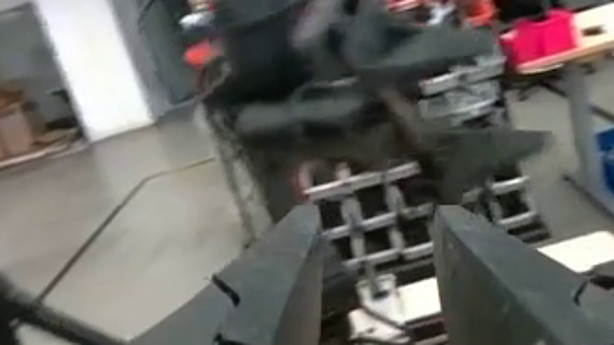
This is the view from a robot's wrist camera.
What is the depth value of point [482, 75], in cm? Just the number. 216.1
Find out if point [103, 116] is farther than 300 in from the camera No
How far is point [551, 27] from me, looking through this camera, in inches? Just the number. 82.7
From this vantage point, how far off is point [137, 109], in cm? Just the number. 557.9
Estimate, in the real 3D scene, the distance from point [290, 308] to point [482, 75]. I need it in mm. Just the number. 2220
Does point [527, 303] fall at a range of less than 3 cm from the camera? No
